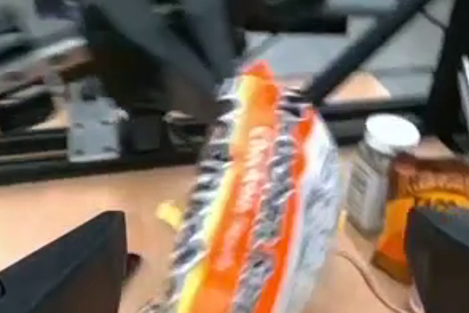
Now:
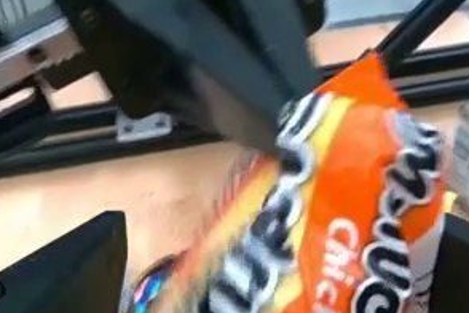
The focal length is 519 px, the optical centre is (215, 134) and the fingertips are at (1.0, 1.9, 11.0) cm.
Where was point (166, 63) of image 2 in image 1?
[147, 68]
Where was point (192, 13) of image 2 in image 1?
[166, 37]
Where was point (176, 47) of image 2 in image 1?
[156, 56]
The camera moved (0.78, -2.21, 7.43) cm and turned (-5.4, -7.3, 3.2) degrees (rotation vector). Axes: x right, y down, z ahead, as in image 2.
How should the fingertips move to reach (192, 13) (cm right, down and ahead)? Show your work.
In image 1: (166, 37)
Lens distortion: small
Without the rotation = (166, 37) rotated by (5.4, 7.3, -3.2) degrees = (225, -13)
Shift in x = 225 - 192 = 33 px
Pixels from centre = 225 - 215 = 10 px
Depth = (focal length * move right - pixels from centre * move ahead) / shift = (519 * 0.78 - 10 * 7.43) / 33 = (404.82 - 74.3) / 33 = 330.52 / 33 = 10.0 cm
Right of the camera = (x - centre x) * depth / focal length = (192 - 215) * 10.0 / 519 = -0.4 cm
Down from the camera = (y - centre y) * depth / focal length = (13 - 134) * 10.0 / 519 = -2.3 cm
From the fingertips = (right, down, depth) - fingertips = (-0.4, -2.3, 10.0) - (1.0, 1.9, 11.0) = (-1.4, -4.2, -1.0) cm
If I closed now, would that point be between the fingertips? no
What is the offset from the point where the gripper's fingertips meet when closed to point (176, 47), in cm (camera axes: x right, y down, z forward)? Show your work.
In image 1: (156, 56)
Lens distortion: small
Without the rotation = (156, 56) rotated by (5.4, 7.3, -3.2) degrees = (216, 7)
Shift in x = 216 - 176 = 40 px
Pixels from centre = 216 - 215 = 1 px
Depth = (focal length * move right - pixels from centre * move ahead) / shift = (519 * 0.78 - 1 * 7.43) / 40 = (404.82 - 7.43) / 40 = 397.39 / 40 = 9.9 cm
Right of the camera = (x - centre x) * depth / focal length = (176 - 215) * 9.9 / 519 = -0.7 cm
Down from the camera = (y - centre y) * depth / focal length = (47 - 134) * 9.9 / 519 = -1.7 cm
From the fingertips = (right, down, depth) - fingertips = (-0.7, -1.7, 9.9) - (1.0, 1.9, 11.0) = (-1.7, -3.6, -1.1) cm
If I closed now, would that point be between the fingertips? no
